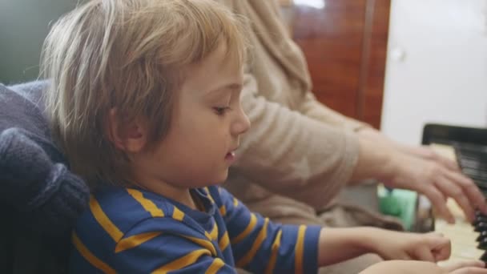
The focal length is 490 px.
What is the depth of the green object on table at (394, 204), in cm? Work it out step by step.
Edges: (405, 189), (405, 230)
Actual size ≈ 10.9 cm
Size in the image = 230 − 189 = 41 px
Distance = focal length × actual size ÷ size in the image = 490 × 10.9 ÷ 41 = 130.3 cm
